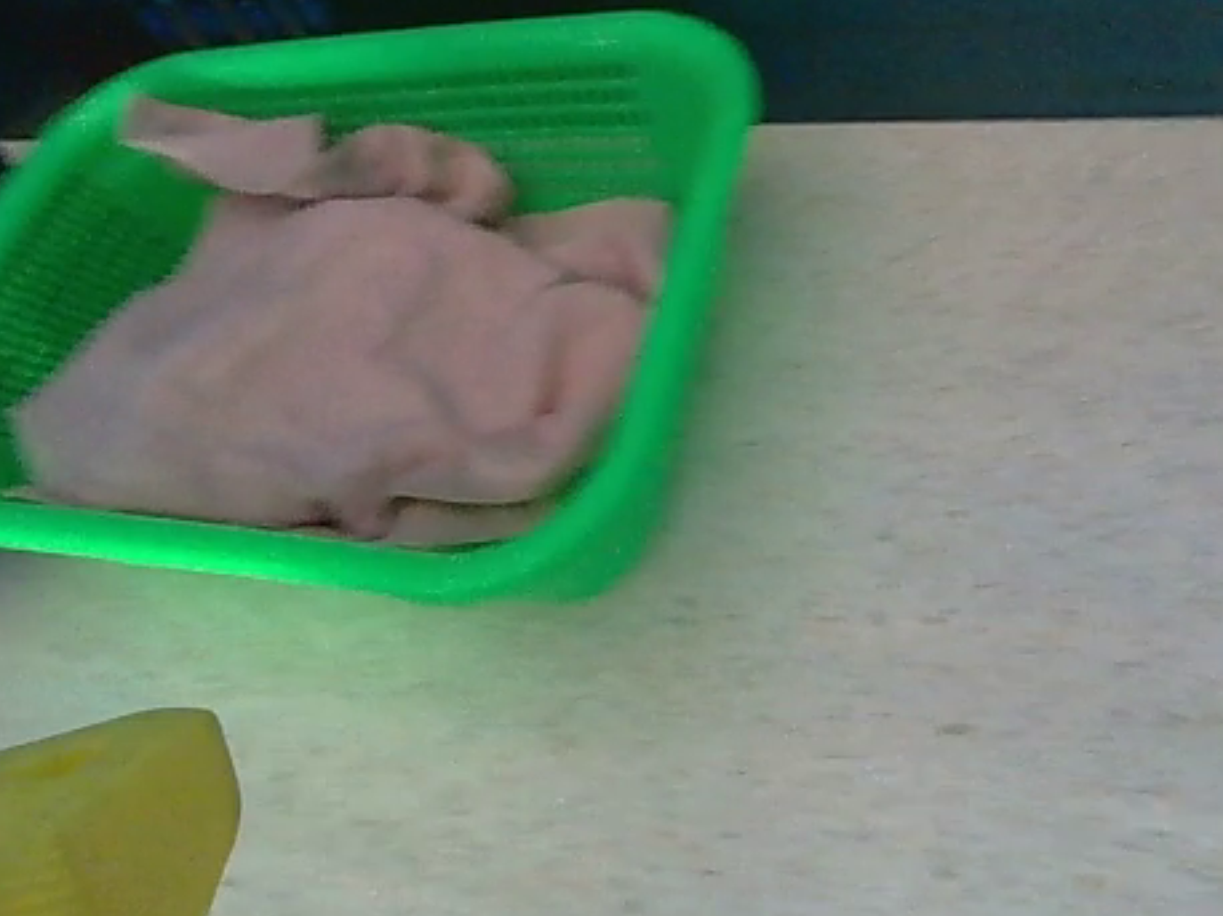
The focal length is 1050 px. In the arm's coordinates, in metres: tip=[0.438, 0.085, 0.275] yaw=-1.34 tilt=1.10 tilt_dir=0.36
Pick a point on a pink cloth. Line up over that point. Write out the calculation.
Pink cloth: at (385, 359)
Going straight down, the gripper lands: below the image
Offset right in the image ≈ -0.210 m
Offset up in the image ≈ 0.238 m
Image right, in the arm's axes = (cos(yaw), sin(yaw)) = (cos(-1.34), sin(-1.34)) = (0.229, -0.973)
Image up, in the arm's axes = (-sin(yaw), cos(yaw)) = (0.973, 0.229)
Move = offset right · image right + offset up · image up = -0.210 · (0.229, -0.973) + 0.238 · (0.973, 0.229) = (0.183, 0.259) m
New position = tip + move = (0.438, 0.085) + (0.183, 0.259) = (0.621, 0.344) m
Length of the move = √(0.183² + 0.259²) = 0.317 m
Already lined up (within 0.02 m)? 0.317 ≥ 0.02, so no
